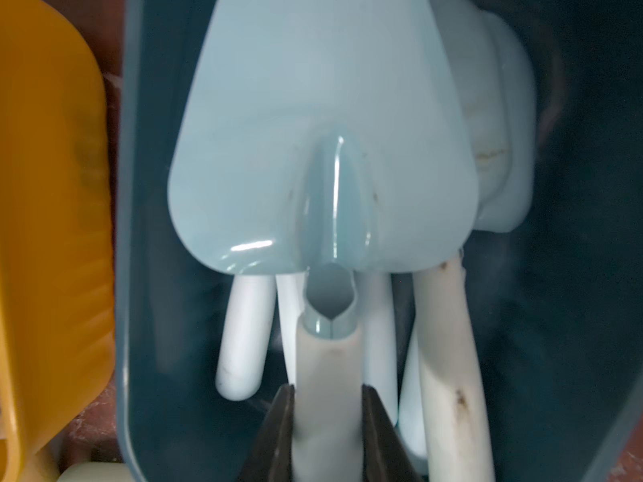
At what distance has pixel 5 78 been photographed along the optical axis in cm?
10.2

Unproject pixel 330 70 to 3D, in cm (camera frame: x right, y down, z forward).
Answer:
(0.2, -3.7, 6.2)

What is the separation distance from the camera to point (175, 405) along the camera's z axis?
0.427 ft

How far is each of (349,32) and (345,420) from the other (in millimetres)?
92

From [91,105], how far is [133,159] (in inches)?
3.66

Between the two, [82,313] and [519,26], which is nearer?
[519,26]

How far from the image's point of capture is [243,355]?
0.449 feet

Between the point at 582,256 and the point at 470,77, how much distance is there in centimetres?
7.1

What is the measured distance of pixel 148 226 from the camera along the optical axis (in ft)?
0.32

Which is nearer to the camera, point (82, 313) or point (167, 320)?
point (167, 320)

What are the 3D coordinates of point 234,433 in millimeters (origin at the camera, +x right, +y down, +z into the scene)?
(-48, 99, 150)

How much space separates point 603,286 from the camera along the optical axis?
8.5cm

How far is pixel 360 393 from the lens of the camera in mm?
79

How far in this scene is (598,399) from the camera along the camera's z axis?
8.0cm

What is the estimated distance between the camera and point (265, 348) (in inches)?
5.61

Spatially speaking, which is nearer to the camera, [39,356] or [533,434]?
[533,434]

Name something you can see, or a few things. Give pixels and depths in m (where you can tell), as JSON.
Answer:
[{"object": "pale-blue plastic shovel", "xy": [320, 146]}, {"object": "dark teal plastic box", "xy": [148, 292], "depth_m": 0.105}]

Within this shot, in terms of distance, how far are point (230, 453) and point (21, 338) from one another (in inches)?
4.21
